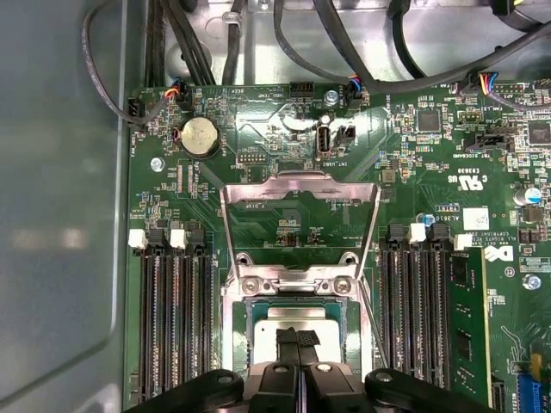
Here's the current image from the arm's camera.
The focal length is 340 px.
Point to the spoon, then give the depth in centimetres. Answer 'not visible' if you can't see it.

not visible

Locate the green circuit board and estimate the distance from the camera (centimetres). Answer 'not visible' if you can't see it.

(284, 137), 18.4cm

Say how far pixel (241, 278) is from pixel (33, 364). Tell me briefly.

About 9.0cm apart.

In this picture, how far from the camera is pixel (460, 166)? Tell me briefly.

Maybe 17.9cm.

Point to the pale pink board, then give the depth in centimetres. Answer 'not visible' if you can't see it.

not visible

